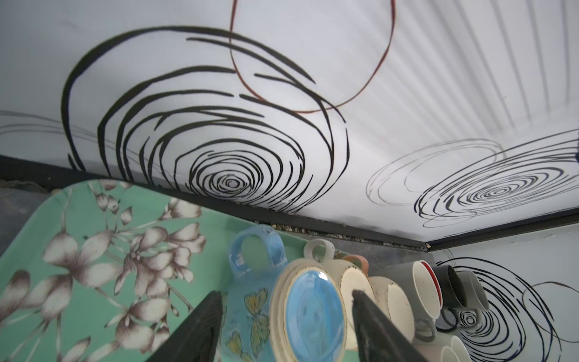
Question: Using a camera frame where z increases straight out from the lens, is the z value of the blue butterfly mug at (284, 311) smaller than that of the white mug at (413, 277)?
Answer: yes

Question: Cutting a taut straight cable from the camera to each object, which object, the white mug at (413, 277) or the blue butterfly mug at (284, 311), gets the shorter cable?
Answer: the blue butterfly mug

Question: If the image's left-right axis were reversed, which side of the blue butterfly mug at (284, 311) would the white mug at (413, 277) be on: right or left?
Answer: left

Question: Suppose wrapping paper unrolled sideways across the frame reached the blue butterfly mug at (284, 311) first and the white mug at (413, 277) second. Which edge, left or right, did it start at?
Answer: left

